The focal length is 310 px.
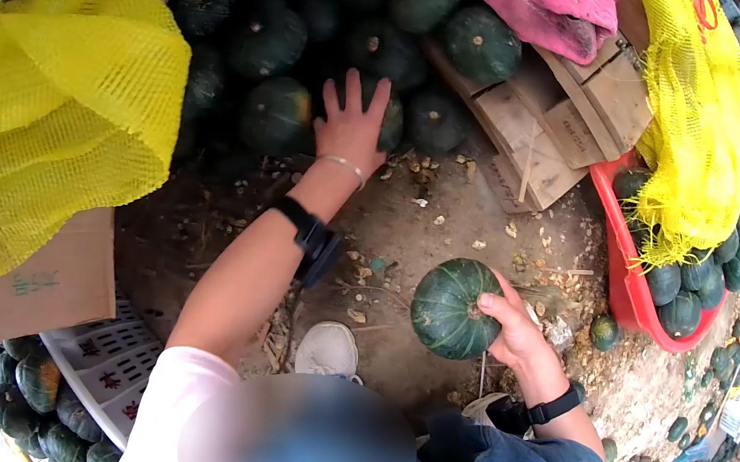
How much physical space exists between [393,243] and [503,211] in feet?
0.681

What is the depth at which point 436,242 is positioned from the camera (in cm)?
50.8

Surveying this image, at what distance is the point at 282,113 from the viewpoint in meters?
0.341

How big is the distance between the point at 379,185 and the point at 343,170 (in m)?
0.180

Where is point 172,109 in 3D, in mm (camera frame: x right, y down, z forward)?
(-130, -80, 160)

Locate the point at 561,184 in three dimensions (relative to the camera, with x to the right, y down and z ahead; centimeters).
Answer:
(28.0, -6.7, 38.1)

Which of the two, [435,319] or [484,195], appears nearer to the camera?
[435,319]

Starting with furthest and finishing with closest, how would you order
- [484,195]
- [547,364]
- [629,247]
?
1. [484,195]
2. [629,247]
3. [547,364]

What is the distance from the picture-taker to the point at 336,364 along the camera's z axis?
454 mm

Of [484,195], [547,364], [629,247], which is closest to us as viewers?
[547,364]

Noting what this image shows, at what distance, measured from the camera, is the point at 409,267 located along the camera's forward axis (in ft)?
1.662

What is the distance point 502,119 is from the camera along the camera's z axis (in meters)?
0.380

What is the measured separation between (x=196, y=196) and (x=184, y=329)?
1.120 ft

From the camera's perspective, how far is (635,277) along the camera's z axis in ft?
1.078

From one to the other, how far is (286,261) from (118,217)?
40.7 centimetres

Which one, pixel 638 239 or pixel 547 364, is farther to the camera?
pixel 638 239

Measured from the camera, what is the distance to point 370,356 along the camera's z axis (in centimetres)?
50.4

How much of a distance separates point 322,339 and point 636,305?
519 millimetres

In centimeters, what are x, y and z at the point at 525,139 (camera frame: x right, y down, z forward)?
(21.9, -12.6, 37.7)

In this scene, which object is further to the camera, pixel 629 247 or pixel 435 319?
pixel 629 247

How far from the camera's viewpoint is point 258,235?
0.269 m

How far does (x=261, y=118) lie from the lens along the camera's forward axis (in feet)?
1.131

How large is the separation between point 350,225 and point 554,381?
37.9cm
